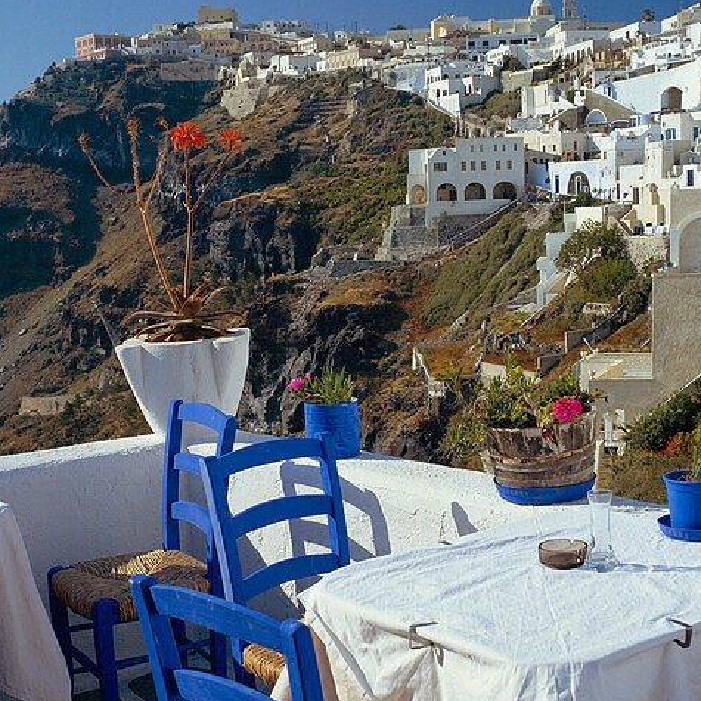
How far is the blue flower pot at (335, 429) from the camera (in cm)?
318.2
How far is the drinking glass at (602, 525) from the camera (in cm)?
185.9
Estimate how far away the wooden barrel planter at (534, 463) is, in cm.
247.4
